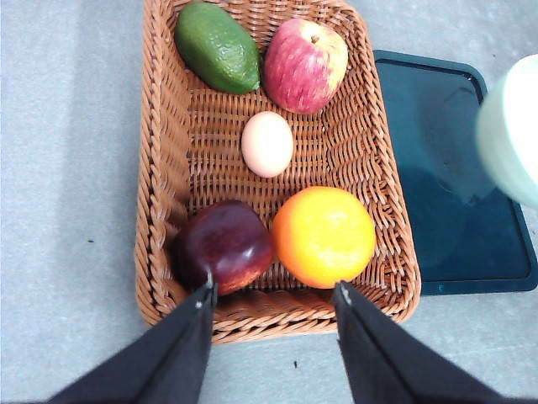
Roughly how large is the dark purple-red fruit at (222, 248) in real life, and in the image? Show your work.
Actual span ≈ 6.7 cm
Edges: (182, 283), (258, 218)
Span in the image = √((258 - 182)² + (283 - 218)²) = 100 px
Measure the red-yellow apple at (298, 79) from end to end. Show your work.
Actual span ≈ 7.5 cm
Edges: (287, 110), (320, 25)
Span in the image = √((320 - 287)² + (110 - 25)²) = 91 px
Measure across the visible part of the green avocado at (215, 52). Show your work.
Actual span ≈ 5.5 cm
Edges: (195, 73), (242, 26)
Span in the image = √((242 - 195)² + (73 - 26)²) = 66 px
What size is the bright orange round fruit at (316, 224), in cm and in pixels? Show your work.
Actual span ≈ 7.3 cm
Edges: (296, 194), (352, 278)
Span in the image = √((352 - 296)² + (278 - 194)²) = 101 px
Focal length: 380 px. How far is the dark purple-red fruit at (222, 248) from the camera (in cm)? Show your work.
Depth = focal length · actual span / span in the image = 380 · 6.7 / 100 = 25.5 cm
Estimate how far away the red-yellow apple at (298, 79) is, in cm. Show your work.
Depth = focal length · actual span / span in the image = 380 · 7.5 / 91 = 31.3 cm
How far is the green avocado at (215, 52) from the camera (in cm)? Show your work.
Depth = focal length · actual span / span in the image = 380 · 5.5 / 66 = 31.7 cm
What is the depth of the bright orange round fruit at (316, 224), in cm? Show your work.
Depth = focal length · actual span / span in the image = 380 · 7.3 / 101 = 27.5 cm
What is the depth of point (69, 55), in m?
0.336
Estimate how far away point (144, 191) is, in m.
0.248
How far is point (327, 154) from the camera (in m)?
0.362
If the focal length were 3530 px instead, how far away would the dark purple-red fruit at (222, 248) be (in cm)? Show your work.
Depth = focal length · actual span / span in the image = 3530 · 6.7 / 100 = 236.5 cm
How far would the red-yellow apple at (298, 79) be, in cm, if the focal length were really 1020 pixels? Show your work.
Depth = focal length · actual span / span in the image = 1020 · 7.5 / 91 = 84.1 cm
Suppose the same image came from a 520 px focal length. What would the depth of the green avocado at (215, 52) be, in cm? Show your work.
Depth = focal length · actual span / span in the image = 520 · 5.5 / 66 = 43.3 cm
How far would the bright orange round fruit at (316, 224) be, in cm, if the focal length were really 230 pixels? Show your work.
Depth = focal length · actual span / span in the image = 230 · 7.3 / 101 = 16.6 cm
